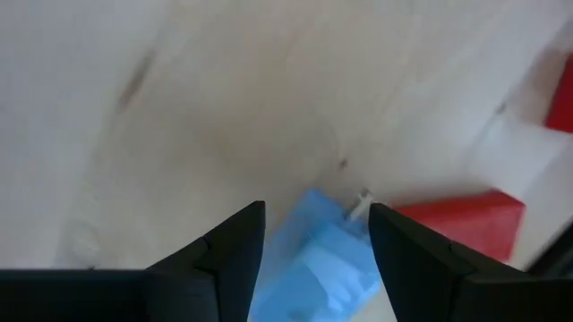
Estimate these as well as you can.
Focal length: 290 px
To grab the red block at pixel (461, 223), do I steer left or right? Reply in plain English. Right, I think.
What distance lies between the light blue block at pixel (319, 267) and the tips of the gripper? I need it in mm. A rough figure will do. Reply in plain English. 29 millimetres in a straight line.
Find the distance between the red block at pixel (461, 223) and the camera. I need it in mm. A rough figure will do. Reply in plain English. That's 132 millimetres.
In the end effector frame, what up/down move lines me up with the red block at pixel (461, 223)? I need it in mm. A rough figure will do. Reply in plain English. Target offset 15 millimetres down.
